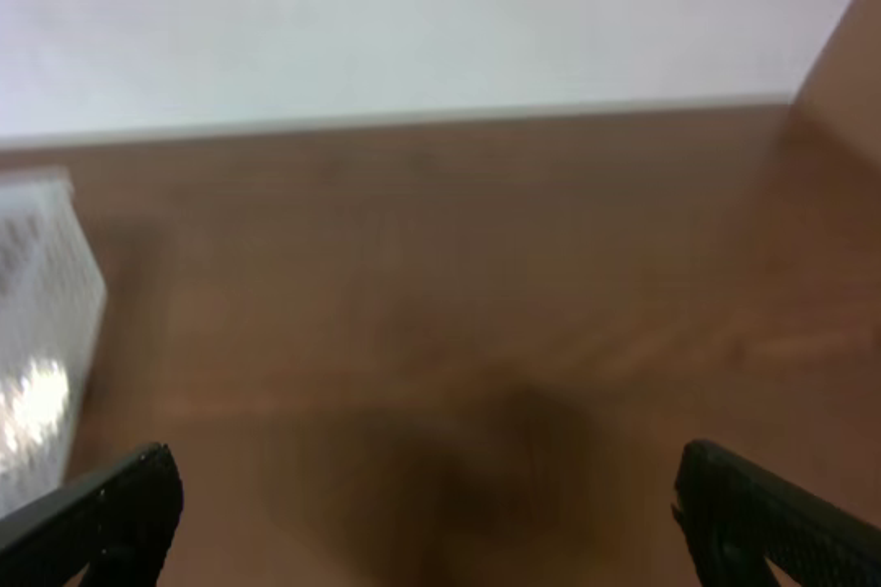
the white basket located at (0, 274) left/right from fingers (cm; positive means right):
-28.2
the white basket located at (0, 274) forward offset from the fingertips along the approach axis (cm):
25.1
